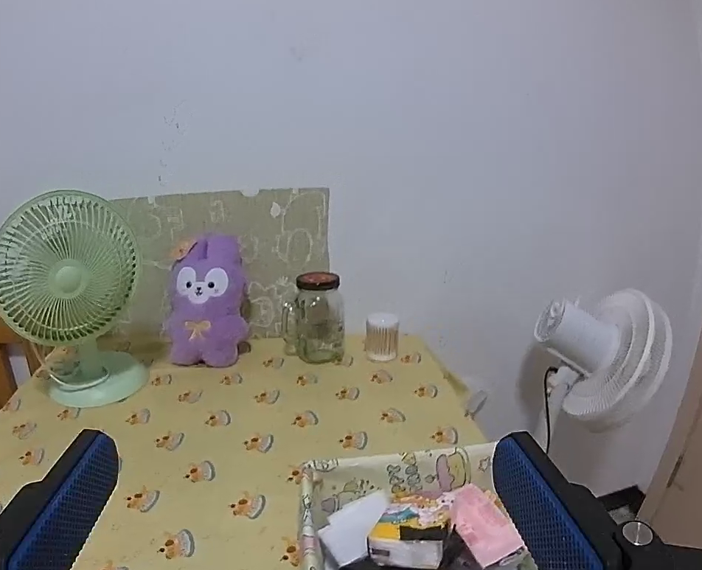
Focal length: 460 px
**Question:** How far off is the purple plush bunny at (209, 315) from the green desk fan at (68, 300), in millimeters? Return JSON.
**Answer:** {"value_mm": 253}

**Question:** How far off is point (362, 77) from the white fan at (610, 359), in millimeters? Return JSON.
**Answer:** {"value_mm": 694}

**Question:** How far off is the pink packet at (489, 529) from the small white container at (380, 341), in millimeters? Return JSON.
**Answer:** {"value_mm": 478}

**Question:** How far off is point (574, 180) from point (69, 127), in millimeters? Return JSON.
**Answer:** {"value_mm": 1013}

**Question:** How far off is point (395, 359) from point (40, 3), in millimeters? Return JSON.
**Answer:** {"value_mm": 970}

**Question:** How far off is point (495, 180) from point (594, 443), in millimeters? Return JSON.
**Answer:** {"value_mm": 795}

